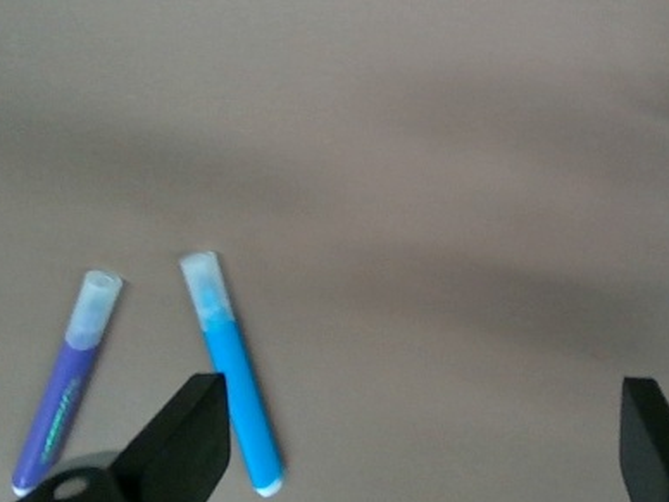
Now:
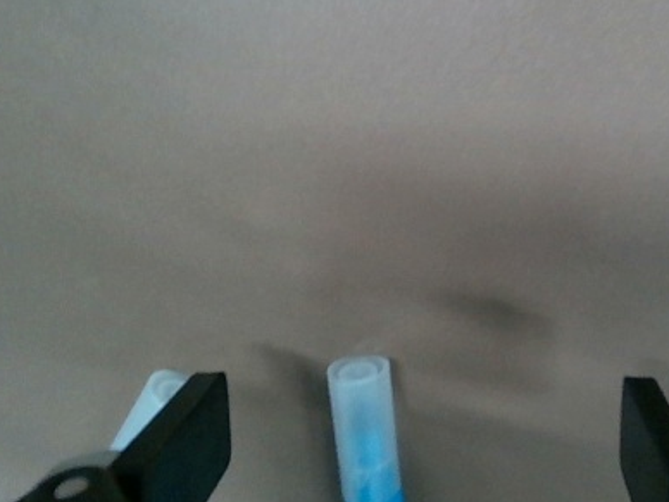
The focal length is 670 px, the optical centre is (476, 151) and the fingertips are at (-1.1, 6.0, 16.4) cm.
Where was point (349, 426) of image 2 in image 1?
[196, 286]
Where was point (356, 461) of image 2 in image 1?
[202, 305]
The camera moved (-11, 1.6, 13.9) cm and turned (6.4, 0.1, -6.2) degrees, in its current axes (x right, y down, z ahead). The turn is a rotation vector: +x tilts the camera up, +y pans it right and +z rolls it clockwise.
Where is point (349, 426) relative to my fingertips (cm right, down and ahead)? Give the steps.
In image 1: (196, 286)
Lens distortion: small
Corrected for the turn = (196, 286) rotated by (-6.4, -0.1, 6.2) degrees = (170, 334)
Parallax in x = 170 − 349 = -179 px
Pixels from centre = 170 − 476 = -306 px
Depth = (focal length × move right − pixels from centre × move ahead) / parallax = (670 × (-11) − (-306) × 13.9) / (-179) = (-7370 − (-4253.4)) / (-179) = -3116.6 / (-179) = 17.4 cm
Right of the camera = (x − centre x) × depth / focal length = (349 − 476) × 17.4 / 670 = -3.3 cm
Down from the camera = (y − centre y) × depth / focal length = (426 − 151) × 17.4 / 670 = 7.1 cm
Offset = (right, down, depth) − fingertips = (-3.3, 7.1, 17.4) − (-1.1, 6.0, 16.4) = (-2.2, 1.1, 1.0) cm
Is that point where the fingertips would close? maybe
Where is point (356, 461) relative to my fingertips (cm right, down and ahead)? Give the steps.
In image 1: (202, 305)
Lens distortion: small
Corrected for the turn = (202, 305) rotated by (-6.4, -0.1, 6.2) degrees = (173, 354)
Parallax in x = 173 − 356 = -183 px
Pixels from centre = 173 − 476 = -303 px
Depth = (focal length × move right − pixels from centre × move ahead) / parallax = (670 × (-11) − (-303) × 13.9) / (-183) = (-7370 − (-4211.7)) / (-183) = -3158.3 / (-183) = 17.3 cm
Right of the camera = (x − centre x) × depth / focal length = (356 − 476) × 17.3 / 670 = -3.1 cm
Down from the camera = (y − centre y) × depth / focal length = (461 − 151) × 17.3 / 670 = 8.0 cm
Offset = (right, down, depth) − fingertips = (-3.1, 8.0, 17.3) − (-1.1, 6.0, 16.4) = (-2.0, 2.0, 0.9) cm
Is that point where the fingertips would close? no
